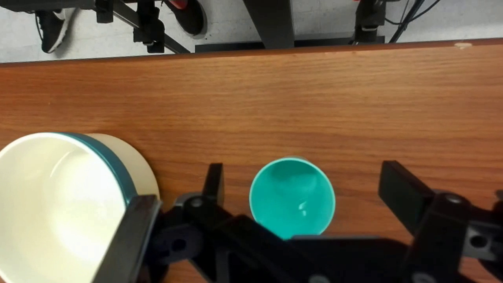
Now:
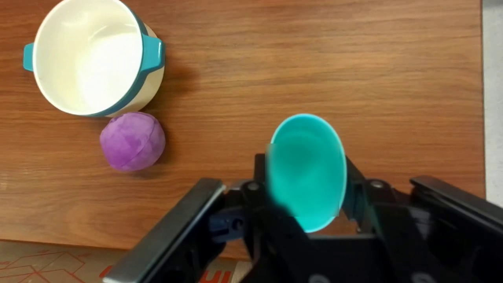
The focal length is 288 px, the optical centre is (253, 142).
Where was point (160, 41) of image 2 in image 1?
hidden
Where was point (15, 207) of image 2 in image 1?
out of view
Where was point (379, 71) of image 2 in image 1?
hidden
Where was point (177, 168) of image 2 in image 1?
out of view
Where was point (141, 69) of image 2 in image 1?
hidden
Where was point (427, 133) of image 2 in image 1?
out of view
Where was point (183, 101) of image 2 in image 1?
hidden
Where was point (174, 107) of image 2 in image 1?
hidden
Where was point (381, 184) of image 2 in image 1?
on the gripper
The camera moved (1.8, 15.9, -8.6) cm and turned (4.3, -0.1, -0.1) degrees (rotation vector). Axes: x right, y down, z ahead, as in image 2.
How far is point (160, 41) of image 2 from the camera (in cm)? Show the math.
Same point in image 1: hidden, so can't triangulate
Estimated depth ≈ 28.0 cm
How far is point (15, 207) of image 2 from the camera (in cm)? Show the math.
Same point in image 1: out of view, so can't triangulate
Estimated depth ≈ 37.7 cm
